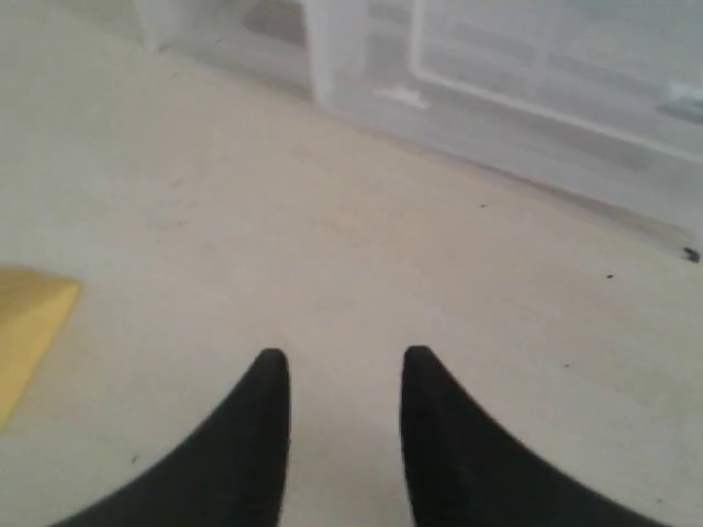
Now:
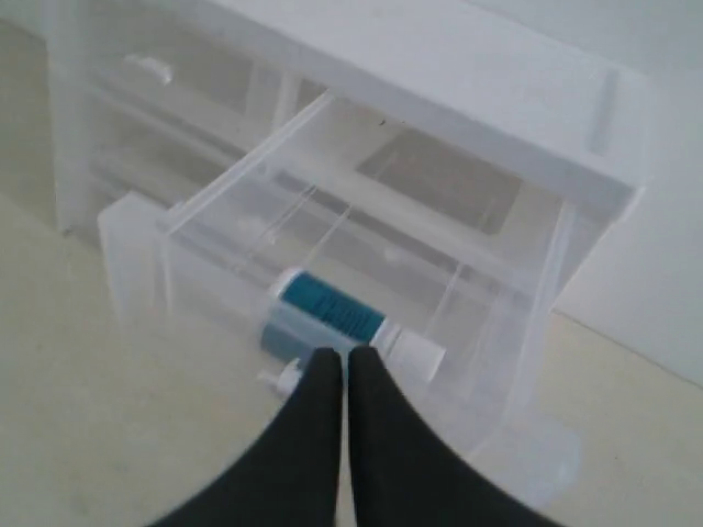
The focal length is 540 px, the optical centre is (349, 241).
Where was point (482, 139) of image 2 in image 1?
out of view
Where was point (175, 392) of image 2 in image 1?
[354, 205]
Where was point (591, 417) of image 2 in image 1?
out of view
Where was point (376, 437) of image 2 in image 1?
on the gripper
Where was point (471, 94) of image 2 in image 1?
out of view
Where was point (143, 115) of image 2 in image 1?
out of view
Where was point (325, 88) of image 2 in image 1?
out of view
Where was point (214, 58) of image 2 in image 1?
out of view
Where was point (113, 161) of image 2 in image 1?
out of view
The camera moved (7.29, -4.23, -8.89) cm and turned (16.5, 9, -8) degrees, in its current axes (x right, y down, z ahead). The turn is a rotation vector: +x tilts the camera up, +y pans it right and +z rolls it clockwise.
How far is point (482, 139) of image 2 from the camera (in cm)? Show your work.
Match in image 1: out of view, so can't triangulate
Depth by eye ≈ 25.8 cm
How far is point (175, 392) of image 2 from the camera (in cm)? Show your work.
Match in image 1: (354, 205)
Lens distortion: small
With the camera's turn undone = (354, 205) rotated by (-16.5, -9, 8) degrees = (261, 358)
Shift in x = 261 − 175 = 86 px
Pixels from centre = 261 − 349 = -88 px
Depth = (focal length × move right − pixels from centre × move ahead) / shift = (540 × 7.29 − (-88) × (-8.89)) / 86 = (3936.6 − 782.32) / 86 = 3154.28 / 86 = 36.7 cm
